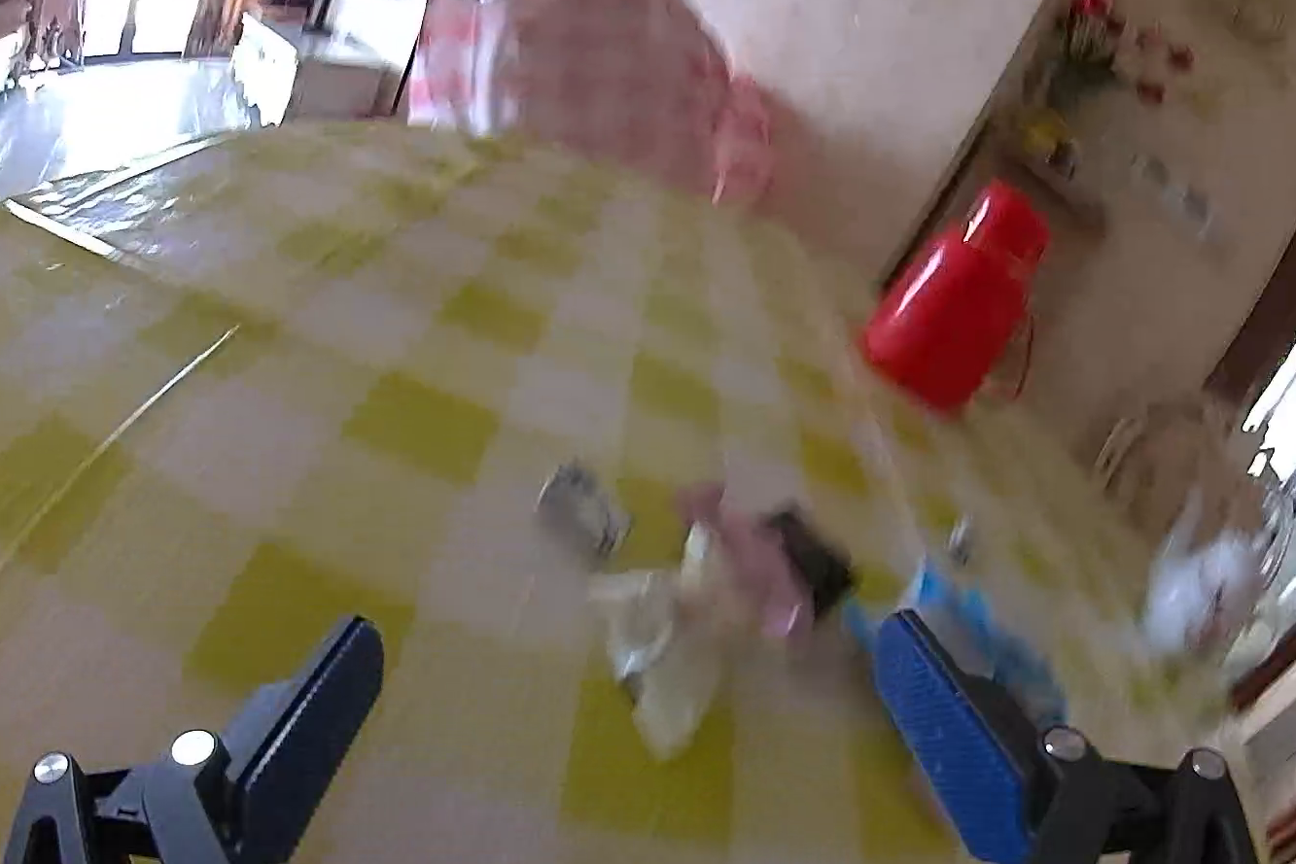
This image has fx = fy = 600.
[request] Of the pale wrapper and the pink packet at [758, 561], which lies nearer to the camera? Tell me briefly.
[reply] It's the pale wrapper.
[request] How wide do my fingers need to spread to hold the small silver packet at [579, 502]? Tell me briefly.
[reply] Just about 3.8 cm.
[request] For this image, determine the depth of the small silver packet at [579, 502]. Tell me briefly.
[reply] Around 22.7 cm.
